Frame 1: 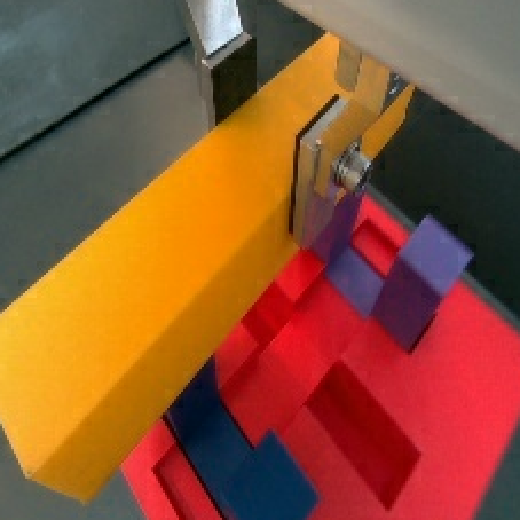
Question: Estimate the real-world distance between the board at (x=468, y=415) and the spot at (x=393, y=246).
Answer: ~10.1 cm.

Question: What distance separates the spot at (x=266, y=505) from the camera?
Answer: ~14.8 cm.

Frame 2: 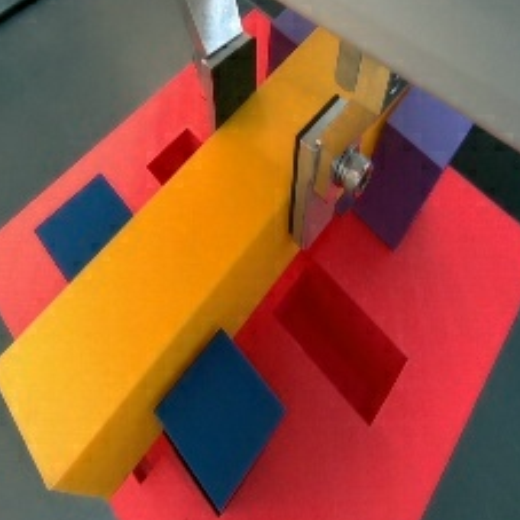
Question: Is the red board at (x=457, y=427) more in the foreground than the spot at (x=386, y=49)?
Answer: No.

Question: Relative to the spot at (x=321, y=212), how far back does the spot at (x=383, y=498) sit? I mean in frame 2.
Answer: ~2.5 cm.

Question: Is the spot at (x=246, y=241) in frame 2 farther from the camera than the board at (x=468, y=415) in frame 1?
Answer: No.

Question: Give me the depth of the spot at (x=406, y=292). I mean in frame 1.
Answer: ~21.1 cm.

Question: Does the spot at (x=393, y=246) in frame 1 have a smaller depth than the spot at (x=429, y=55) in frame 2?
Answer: No.

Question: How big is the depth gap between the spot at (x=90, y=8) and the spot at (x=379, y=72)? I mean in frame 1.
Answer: ~30.6 cm.

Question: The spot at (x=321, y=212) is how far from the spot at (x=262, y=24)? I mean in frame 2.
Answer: ~16.5 cm.

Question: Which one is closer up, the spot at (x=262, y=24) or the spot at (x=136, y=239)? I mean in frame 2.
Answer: The spot at (x=136, y=239).

